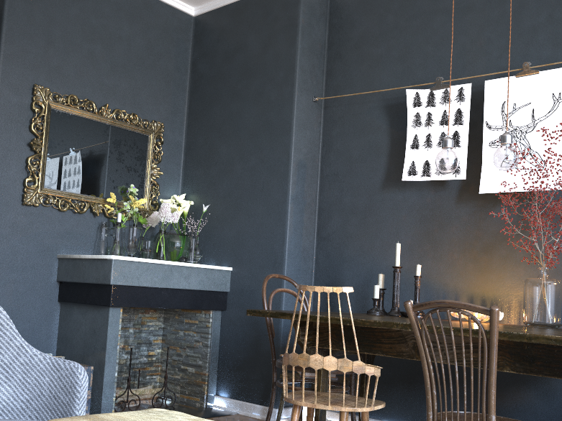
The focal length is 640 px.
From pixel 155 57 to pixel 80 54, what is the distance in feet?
2.11

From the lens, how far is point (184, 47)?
5.01 meters

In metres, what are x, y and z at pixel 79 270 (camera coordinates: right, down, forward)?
(-1.25, 0.37, 3.92)

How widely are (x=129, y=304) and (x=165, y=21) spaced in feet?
7.44

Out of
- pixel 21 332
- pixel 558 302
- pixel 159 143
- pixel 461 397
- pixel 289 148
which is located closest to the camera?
pixel 558 302

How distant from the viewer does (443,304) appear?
2.09 metres

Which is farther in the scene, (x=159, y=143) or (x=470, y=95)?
(x=159, y=143)

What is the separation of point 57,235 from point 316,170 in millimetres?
1781

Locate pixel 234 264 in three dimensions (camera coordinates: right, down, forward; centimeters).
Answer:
(-32, 38, 443)

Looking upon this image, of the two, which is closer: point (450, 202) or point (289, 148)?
point (450, 202)

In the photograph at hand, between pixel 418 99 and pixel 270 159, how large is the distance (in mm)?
1049

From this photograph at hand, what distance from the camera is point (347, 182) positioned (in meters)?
4.27

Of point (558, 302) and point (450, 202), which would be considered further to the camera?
point (450, 202)

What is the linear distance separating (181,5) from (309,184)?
5.95 feet

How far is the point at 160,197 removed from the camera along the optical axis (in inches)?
188

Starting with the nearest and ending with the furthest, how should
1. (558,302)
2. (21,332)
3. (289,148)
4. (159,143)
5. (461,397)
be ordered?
(558,302) → (461,397) → (21,332) → (289,148) → (159,143)

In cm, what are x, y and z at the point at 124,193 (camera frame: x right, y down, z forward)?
(-111, -12, 448)

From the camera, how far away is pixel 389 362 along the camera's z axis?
3.87 meters

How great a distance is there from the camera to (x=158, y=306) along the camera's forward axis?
3967 millimetres

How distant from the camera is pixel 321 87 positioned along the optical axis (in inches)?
177

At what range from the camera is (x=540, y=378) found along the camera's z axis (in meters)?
3.30

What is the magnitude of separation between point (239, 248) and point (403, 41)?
1740 mm

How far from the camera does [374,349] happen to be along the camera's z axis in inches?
111
